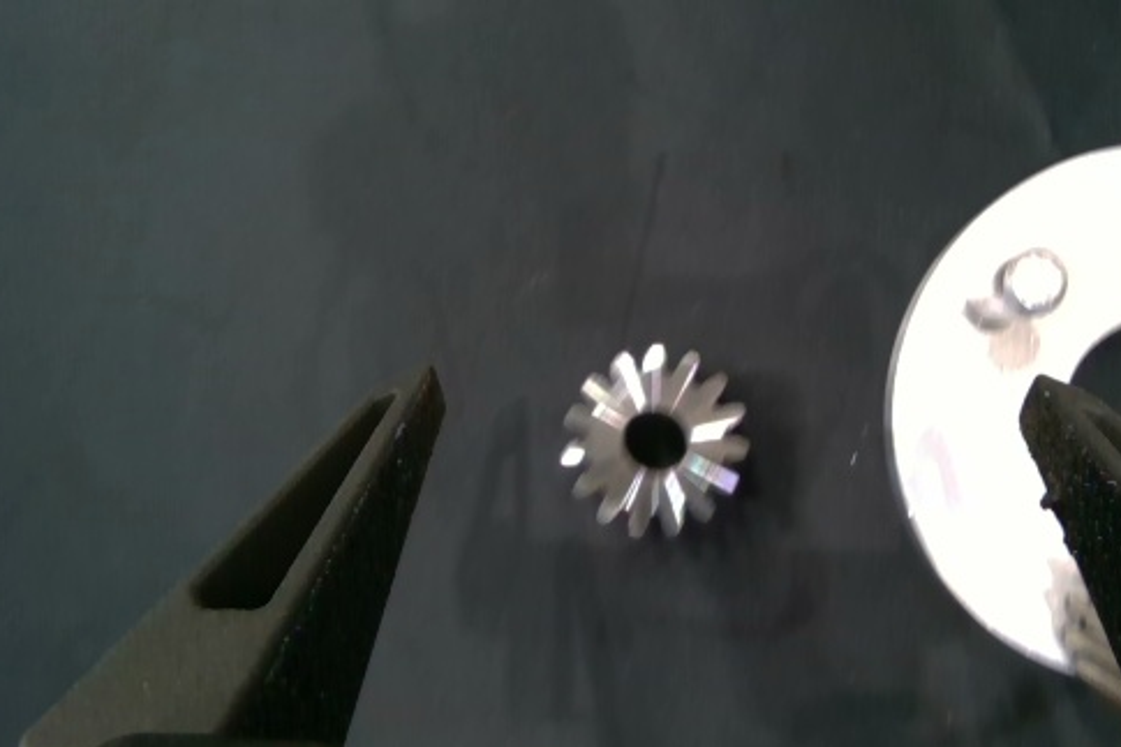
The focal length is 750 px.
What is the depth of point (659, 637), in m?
0.198
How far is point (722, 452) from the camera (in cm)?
17.3
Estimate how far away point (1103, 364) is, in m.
0.197
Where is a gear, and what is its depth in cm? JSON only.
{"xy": [652, 424], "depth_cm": 17.5}
